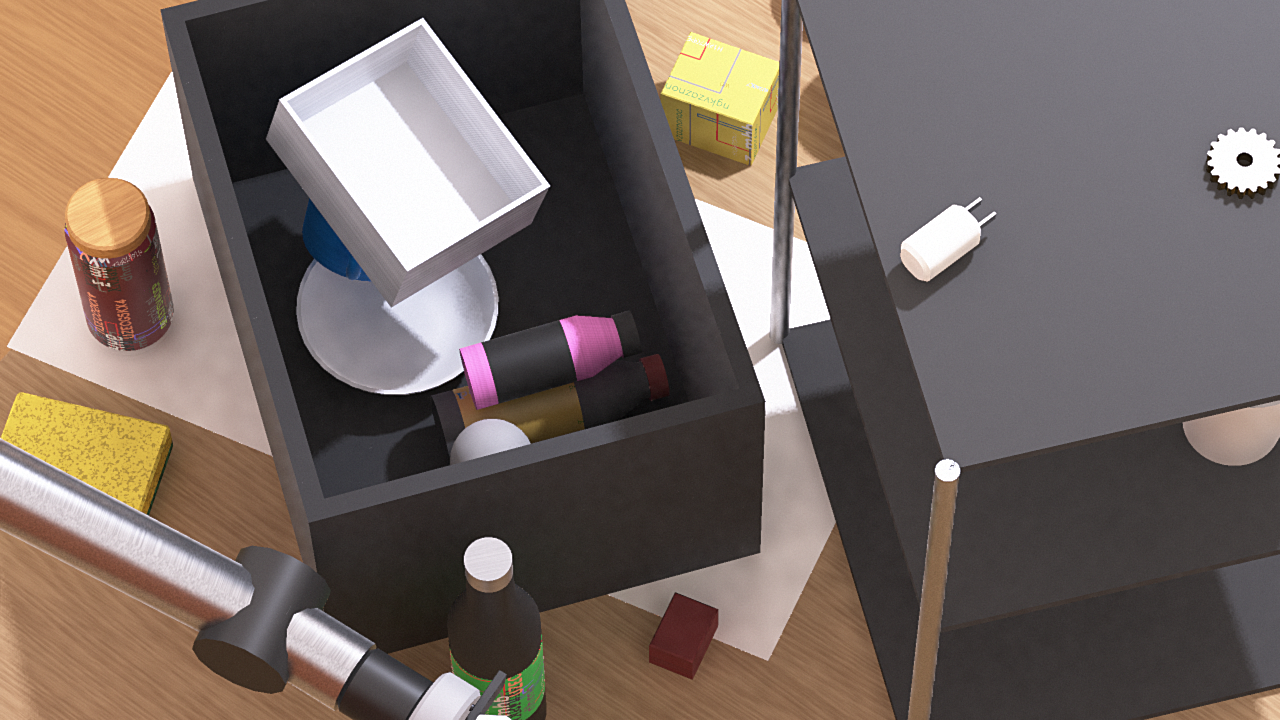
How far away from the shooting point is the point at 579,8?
3.039 meters

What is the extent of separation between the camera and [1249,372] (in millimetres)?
2525

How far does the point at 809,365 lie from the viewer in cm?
302.5

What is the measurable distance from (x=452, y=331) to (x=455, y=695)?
1.324 ft

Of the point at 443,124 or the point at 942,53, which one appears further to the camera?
the point at 443,124

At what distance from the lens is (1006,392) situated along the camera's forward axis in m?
2.520

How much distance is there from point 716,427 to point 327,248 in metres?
0.351

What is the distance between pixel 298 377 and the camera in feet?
9.936

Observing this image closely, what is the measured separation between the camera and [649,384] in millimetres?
2980

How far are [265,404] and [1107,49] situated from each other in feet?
2.078

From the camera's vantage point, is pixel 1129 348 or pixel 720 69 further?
pixel 720 69

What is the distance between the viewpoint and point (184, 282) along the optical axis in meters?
3.069

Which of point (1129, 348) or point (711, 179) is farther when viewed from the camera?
point (711, 179)

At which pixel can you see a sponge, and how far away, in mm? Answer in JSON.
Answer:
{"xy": [93, 446], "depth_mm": 2979}

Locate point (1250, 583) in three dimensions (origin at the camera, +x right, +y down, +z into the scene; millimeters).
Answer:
(412, 151, 2942)

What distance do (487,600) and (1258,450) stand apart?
0.491 metres

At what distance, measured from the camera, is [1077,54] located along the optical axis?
8.630ft

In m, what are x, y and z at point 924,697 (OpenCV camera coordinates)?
(0.180, 0.214, 2.759)

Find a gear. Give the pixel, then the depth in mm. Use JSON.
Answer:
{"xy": [1249, 152], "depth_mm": 2586}
